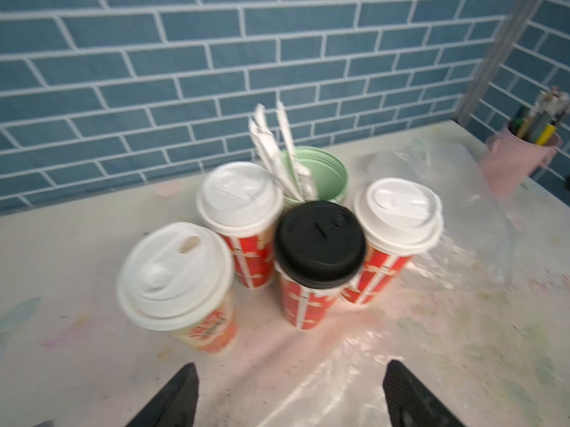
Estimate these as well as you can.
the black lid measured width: 83 mm
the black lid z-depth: 214 mm
